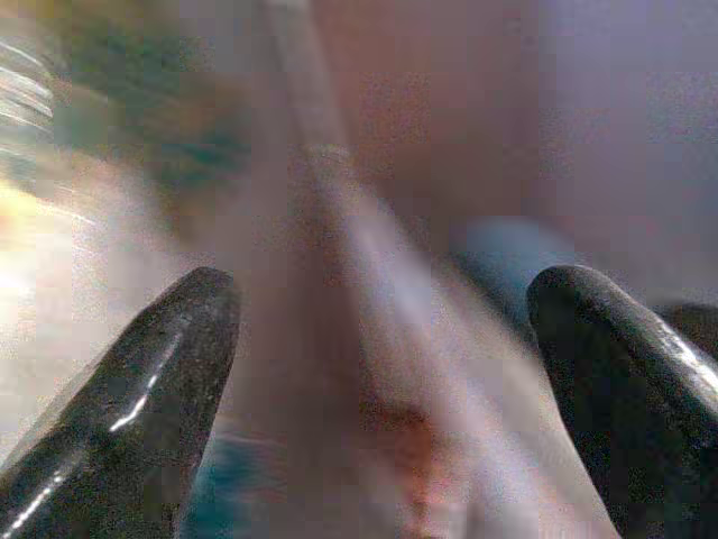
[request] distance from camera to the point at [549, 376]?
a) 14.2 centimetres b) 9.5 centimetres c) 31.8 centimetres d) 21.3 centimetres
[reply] b) 9.5 centimetres
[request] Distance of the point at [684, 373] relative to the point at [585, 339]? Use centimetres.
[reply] 1.8 centimetres
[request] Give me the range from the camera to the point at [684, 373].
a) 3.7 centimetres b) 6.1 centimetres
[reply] b) 6.1 centimetres
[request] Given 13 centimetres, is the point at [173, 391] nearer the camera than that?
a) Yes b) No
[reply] a) Yes
